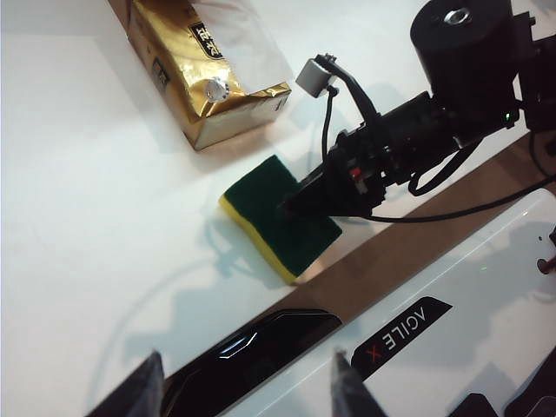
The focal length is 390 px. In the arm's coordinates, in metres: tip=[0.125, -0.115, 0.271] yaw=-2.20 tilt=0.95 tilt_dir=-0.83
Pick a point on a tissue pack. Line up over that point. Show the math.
Tissue pack: at (209, 78)
Spot straight below the gripper: (184, 376)
Error right in the picture ≈ -0.013 m (as if seen from straight overhead; perspective puts the point's pixel right of the landing spot)
Error up in the picture ≈ 0.240 m
Picture right, in the arm's axes = (cos(yaw), sin(yaw)) = (cos(-2.20), sin(-2.20)) = (-0.589, -0.808)
Picture up, in the arm's axes = (-sin(yaw), cos(yaw)) = (0.808, -0.589)
Move = error right * picture right + error up * picture up = -0.013 * (-0.589, -0.808) + 0.240 * (0.808, -0.589) = (0.202, -0.131) m
Target = tip + move = (0.125, -0.115) + (0.202, -0.131) = (0.327, -0.246) m
Length of the move = sqrt(0.202^2 + (-0.131)^2) = 0.241 m
Lined up to begin with (within 0.02 m)? 0.241 >= 0.02, so no
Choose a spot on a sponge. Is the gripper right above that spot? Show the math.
Sponge: at (278, 221)
Spot straight below the gripper: (184, 376)
Error right in the picture ≈ 0.066 m
Error up in the picture ≈ 0.132 m
Picture right, in the arm's axes = (cos(yaw), sin(yaw)) = (cos(-2.20), sin(-2.20)) = (-0.589, -0.808)
Picture up, in the arm's axes = (-sin(yaw), cos(yaw)) = (0.808, -0.589)
Move = error right * picture right + error up * picture up = 0.066 * (-0.589, -0.808) + 0.132 * (0.808, -0.589) = (0.068, -0.131) m
Target = tip + move = (0.125, -0.115) + (0.068, -0.131) = (0.193, -0.246) m
Length of the move = sqrt(0.068^2 + (-0.131)^2) = 0.148 m
Lined up (within 0.02 m)? 0.148 >= 0.02, so no
